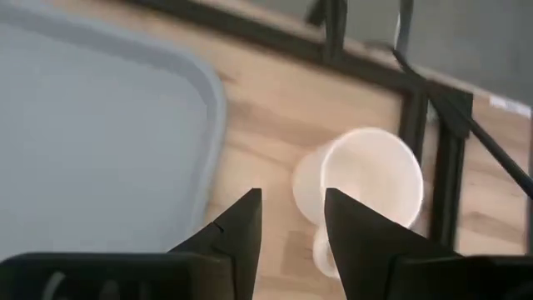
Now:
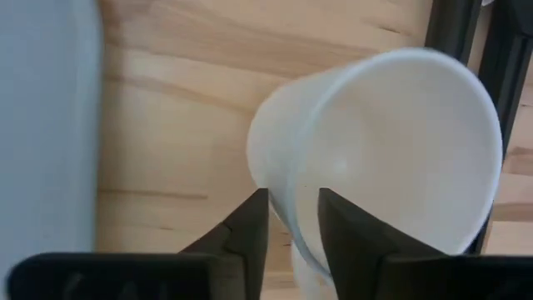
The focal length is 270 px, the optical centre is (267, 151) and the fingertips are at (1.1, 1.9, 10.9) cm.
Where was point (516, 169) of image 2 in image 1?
[477, 228]
